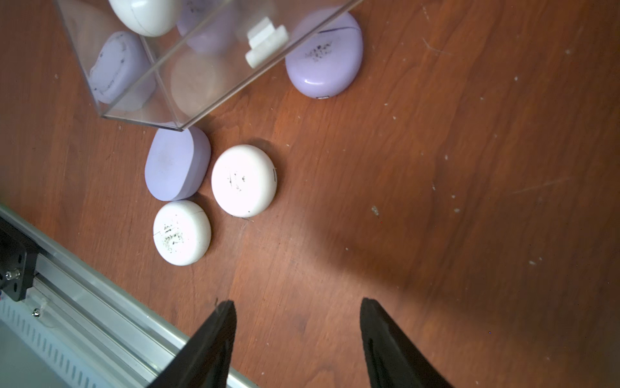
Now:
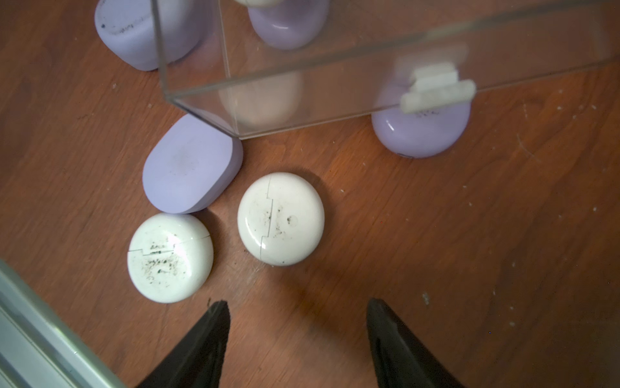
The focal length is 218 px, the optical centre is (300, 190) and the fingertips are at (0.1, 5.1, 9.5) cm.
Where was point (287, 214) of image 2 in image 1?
[241, 175]
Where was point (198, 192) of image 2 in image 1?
[180, 180]
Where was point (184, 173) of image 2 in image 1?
[167, 169]
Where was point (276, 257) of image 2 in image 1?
[244, 210]
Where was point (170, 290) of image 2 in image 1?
[185, 254]
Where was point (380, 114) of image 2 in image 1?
[290, 71]
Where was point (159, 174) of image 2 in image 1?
[153, 176]
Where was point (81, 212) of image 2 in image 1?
[126, 222]
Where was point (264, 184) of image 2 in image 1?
[221, 159]
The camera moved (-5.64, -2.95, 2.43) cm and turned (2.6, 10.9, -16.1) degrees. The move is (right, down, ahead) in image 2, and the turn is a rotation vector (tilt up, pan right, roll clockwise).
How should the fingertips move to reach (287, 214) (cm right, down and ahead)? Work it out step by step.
Match in image 1: (241, 175)
Lens distortion: small
With the camera's turn undone = (241, 175) rotated by (-2.6, -10.9, 16.1) degrees = (200, 161)
Shift in x = 200 − 287 = -87 px
Pixels from centre = 200 − 300 = -100 px
Depth = (focal length × move right − pixels from centre × move ahead) / shift = (218 × (-5.64) − (-100) × 2.43) / (-87) = (-1229.52 − (-243)) / (-87) = -986.52 / (-87) = 11.3 cm
Right of the camera = (x − centre x) × depth / focal length = (287 − 300) × 11.3 / 218 = -0.7 cm
Down from the camera = (y − centre y) × depth / focal length = (214 − 190) × 11.3 / 218 = 1.2 cm
From the fingertips = (right, down, depth) − fingertips = (-0.7, 1.2, 11.3) − (0.1, 5.1, 9.5) = (-0.8, -3.9, 1.8) cm
Between the fingers? no
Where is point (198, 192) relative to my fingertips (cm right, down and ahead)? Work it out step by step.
Match in image 1: (180, 180)
Lens distortion: small
With the camera's turn undone = (180, 180) rotated by (-2.6, -10.9, 16.1) degrees = (128, 146)
Shift in x = 128 − 198 = -70 px
Pixels from centre = 128 − 300 = -172 px
Depth = (focal length × move right − pixels from centre × move ahead) / shift = (218 × (-5.64) − (-172) × 2.43) / (-70) = (-1229.52 − (-417.96)) / (-70) = -811.56 / (-70) = 11.6 cm
Right of the camera = (x − centre x) × depth / focal length = (198 − 300) × 11.6 / 218 = -5.4 cm
Down from the camera = (y − centre y) × depth / focal length = (192 − 190) × 11.6 / 218 = 0.1 cm
From the fingertips = (right, down, depth) − fingertips = (-5.4, 0.1, 11.6) − (0.1, 5.1, 9.5) = (-5.5, -5.0, 2.1) cm
Between the fingers? no
